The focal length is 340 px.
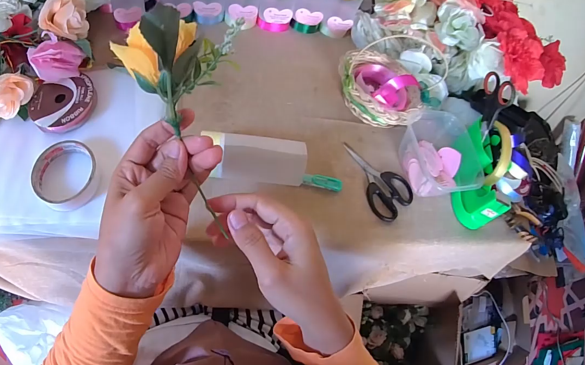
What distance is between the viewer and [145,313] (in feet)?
0.771

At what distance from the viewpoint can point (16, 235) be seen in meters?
0.282

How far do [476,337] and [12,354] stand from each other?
1264 mm

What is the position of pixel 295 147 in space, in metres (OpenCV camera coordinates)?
(0.003, -0.038, 0.366)

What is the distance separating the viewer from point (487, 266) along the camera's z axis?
20.29 inches

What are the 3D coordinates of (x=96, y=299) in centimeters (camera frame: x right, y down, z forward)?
(-14.3, 8.8, 20.8)

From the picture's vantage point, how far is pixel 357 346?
0.276 meters

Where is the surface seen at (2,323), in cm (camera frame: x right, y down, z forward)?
(-60.7, 30.5, 46.8)

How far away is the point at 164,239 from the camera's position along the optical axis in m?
0.232

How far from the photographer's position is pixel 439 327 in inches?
32.61

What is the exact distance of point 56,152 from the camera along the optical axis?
1.069 feet

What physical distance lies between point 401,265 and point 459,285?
0.392 m

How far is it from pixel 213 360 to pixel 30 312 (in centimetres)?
55.4

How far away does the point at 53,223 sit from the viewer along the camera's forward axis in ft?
0.988

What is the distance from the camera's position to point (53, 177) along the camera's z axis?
323 mm
